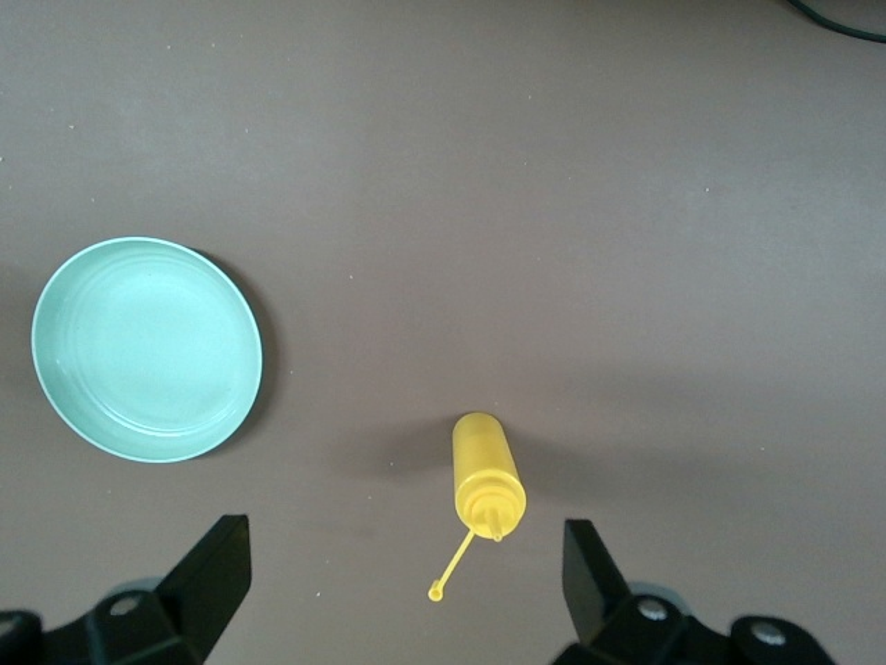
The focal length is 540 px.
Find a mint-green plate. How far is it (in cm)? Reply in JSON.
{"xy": [146, 342], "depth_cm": 47.9}
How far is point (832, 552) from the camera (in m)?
0.518
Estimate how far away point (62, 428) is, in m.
0.498
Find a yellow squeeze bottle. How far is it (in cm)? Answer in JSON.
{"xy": [490, 495], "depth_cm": 35.7}
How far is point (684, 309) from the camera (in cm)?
47.8
